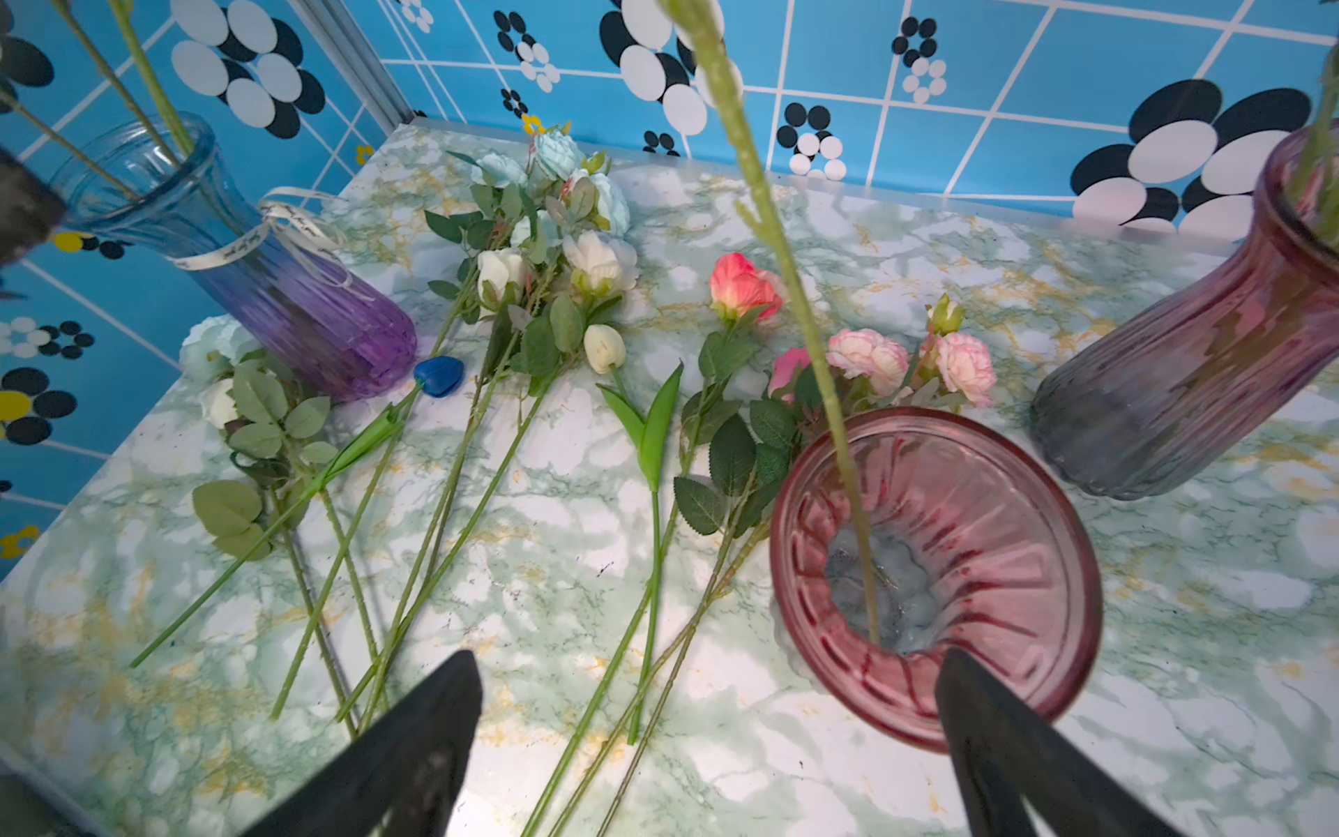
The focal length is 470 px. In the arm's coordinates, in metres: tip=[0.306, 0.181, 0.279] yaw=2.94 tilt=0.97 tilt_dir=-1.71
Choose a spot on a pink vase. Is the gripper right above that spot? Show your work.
Pink vase: at (1014, 521)
Where the gripper would land: (734, 685)
Gap right in the picture ≈ 0.103 m
Gap up in the picture ≈ 0.046 m
Picture right, in the arm's axes = (cos(yaw), sin(yaw)) = (cos(2.94), sin(2.94)) = (-0.980, 0.200)
Picture up, in the arm's axes = (-sin(yaw), cos(yaw)) = (-0.200, -0.980)
Move = gap right × picture right + gap up × picture up = 0.103 × (-0.980, 0.200) + 0.046 × (-0.200, -0.980) = (-0.110, -0.024) m
Goal = tip + move = (0.306, 0.181) + (-0.110, -0.024) = (0.196, 0.157) m
Distance to move = √((-0.110)² + (-0.024)²) = 0.113 m
Lined up (within 0.02 m)? 0.113 ≥ 0.02, so no
